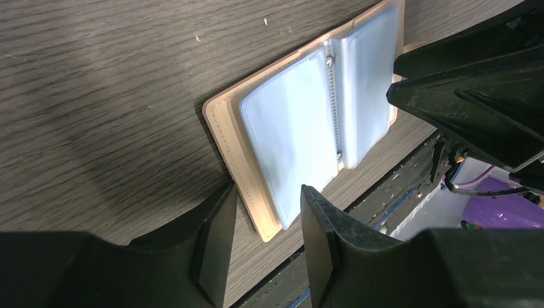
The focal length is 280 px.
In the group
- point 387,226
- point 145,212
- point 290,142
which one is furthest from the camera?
point 387,226

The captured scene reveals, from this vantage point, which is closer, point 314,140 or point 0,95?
point 0,95

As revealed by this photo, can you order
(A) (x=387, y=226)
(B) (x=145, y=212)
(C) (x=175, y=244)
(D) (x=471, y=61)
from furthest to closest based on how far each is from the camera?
(A) (x=387, y=226) > (D) (x=471, y=61) > (B) (x=145, y=212) > (C) (x=175, y=244)

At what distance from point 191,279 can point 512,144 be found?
0.182 meters

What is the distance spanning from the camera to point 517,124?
0.468ft

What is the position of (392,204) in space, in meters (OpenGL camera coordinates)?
(0.143, -0.059, -0.327)

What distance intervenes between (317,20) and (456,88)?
85 millimetres

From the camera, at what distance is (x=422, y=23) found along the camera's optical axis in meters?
0.215

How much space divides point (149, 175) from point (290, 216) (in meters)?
0.098

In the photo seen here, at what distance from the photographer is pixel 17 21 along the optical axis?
0.076 meters

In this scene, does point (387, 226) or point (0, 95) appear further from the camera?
point (387, 226)

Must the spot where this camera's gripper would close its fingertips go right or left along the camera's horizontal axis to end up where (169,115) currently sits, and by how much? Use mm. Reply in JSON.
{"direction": "left", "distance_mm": 39}

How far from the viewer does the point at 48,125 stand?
0.089m

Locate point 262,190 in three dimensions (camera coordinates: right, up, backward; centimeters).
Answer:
(-0.6, -2.1, -15.9)

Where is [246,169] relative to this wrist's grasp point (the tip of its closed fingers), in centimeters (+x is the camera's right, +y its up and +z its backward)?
(-1.0, 1.0, 0.4)

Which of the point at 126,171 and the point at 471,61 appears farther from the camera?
the point at 471,61

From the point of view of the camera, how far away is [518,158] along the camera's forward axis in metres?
0.152

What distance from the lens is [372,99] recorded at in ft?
0.641

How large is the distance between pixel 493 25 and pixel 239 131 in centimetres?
16.5

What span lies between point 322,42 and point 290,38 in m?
0.022

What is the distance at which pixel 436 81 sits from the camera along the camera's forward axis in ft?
0.500

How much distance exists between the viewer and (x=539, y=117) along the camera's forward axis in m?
0.143

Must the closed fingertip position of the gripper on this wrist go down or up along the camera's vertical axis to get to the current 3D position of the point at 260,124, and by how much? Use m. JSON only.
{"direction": "up", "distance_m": 0.033}

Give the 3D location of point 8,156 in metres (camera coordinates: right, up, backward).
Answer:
(-0.082, -0.001, -0.085)

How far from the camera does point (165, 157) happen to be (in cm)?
11.9

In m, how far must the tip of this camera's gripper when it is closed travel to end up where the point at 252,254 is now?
0.064

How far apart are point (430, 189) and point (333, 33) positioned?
337 millimetres
